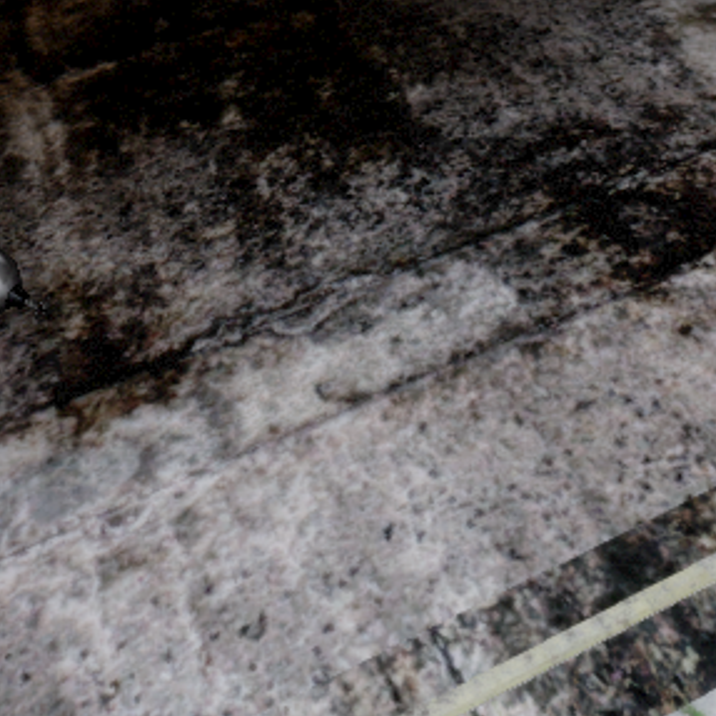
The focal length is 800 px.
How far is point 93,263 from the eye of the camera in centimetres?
466

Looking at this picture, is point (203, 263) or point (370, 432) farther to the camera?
point (203, 263)

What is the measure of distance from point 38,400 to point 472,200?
8.19 feet

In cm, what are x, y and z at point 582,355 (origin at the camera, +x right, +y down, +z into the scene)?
(103, -2, 355)

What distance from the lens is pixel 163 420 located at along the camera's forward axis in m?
3.73

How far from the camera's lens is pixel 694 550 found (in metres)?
2.83

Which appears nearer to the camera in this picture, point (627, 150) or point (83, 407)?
point (83, 407)

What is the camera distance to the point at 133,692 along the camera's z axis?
2870mm

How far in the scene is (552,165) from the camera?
4573mm

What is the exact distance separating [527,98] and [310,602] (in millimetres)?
3615

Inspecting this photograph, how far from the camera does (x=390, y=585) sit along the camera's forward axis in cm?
296

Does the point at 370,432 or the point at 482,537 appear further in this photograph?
the point at 370,432

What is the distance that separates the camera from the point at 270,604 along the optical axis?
9.84 feet

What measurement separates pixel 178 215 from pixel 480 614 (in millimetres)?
3077

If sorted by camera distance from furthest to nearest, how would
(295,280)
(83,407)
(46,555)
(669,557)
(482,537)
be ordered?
(295,280) → (83,407) → (46,555) → (482,537) → (669,557)

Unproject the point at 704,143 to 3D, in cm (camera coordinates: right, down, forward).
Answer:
(203, -125, 448)

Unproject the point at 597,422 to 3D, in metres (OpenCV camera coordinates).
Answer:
(1.02, 0.27, 3.29)

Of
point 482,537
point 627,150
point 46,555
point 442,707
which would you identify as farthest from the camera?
point 627,150

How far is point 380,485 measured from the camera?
327 cm

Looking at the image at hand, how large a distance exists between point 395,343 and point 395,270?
0.53 metres

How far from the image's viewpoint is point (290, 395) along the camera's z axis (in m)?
3.70

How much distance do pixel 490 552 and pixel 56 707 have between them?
162cm

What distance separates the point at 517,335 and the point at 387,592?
4.55 ft
